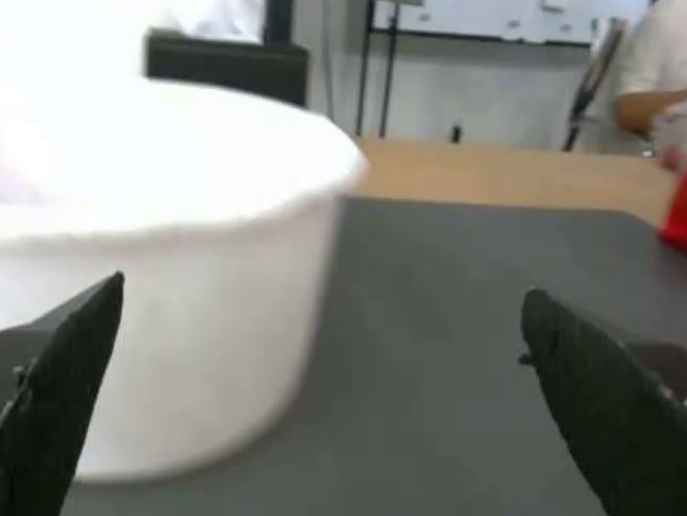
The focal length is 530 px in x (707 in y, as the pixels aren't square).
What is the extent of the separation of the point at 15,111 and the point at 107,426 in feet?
0.592

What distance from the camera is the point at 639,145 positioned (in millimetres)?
1993

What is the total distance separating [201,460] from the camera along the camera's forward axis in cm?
21.3

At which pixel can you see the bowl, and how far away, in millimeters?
(88, 240), 156 millimeters

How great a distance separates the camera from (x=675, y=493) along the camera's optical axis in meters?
0.088

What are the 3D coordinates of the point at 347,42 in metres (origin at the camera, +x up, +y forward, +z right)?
(0.907, 3.020, 0.013)

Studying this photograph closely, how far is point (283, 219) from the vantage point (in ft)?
0.637

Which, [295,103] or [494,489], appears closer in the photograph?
[494,489]

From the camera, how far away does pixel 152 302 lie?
6.86 inches

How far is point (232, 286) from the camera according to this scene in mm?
189

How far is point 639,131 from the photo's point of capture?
198.5 cm

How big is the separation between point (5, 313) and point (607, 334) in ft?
0.579

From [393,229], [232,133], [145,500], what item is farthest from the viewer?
[393,229]

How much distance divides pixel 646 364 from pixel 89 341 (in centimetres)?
10.6

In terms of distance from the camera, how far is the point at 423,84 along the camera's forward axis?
3196 millimetres

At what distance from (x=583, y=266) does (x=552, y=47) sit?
315.9 cm

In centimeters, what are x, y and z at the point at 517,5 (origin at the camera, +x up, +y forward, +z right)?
(102.4, 302.9, 93.7)

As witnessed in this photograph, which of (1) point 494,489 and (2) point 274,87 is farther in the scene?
(2) point 274,87
